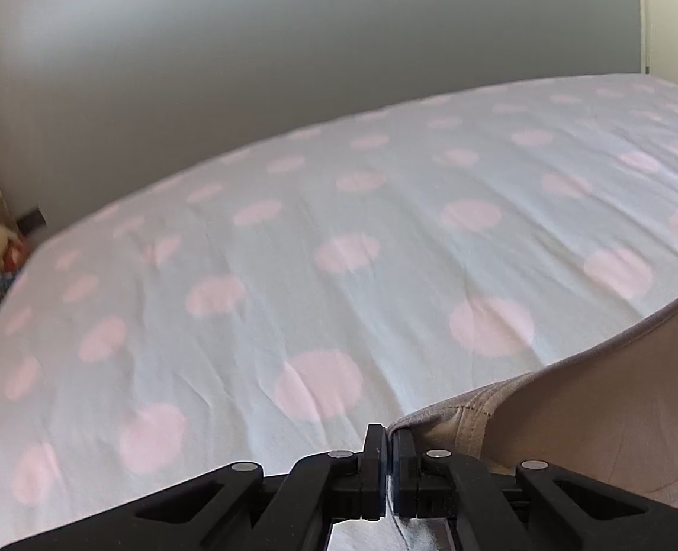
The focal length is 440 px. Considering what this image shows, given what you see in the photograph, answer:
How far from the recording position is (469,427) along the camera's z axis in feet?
0.45

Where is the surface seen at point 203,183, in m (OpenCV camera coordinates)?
(-0.252, -0.175, 0.787)

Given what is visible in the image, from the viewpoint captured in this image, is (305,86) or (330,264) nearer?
(330,264)

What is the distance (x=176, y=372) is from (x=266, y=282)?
0.14m

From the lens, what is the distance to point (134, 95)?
1.44 metres

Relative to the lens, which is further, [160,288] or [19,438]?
[160,288]

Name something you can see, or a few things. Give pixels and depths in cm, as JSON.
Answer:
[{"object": "bed", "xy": [329, 218], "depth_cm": 55.1}]

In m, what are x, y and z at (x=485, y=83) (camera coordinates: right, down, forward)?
(0.599, -0.847, 1.707)

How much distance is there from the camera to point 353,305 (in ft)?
1.33

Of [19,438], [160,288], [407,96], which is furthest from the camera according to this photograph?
[407,96]

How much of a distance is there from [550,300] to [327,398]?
0.21 metres

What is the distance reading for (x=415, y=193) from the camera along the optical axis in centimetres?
56.6

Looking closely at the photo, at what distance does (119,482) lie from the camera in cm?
30.1

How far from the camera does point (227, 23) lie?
54.90 inches

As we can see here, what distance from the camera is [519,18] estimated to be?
158.0cm

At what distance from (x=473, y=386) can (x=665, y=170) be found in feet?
1.61

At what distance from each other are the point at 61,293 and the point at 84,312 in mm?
127

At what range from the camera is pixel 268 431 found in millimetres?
312
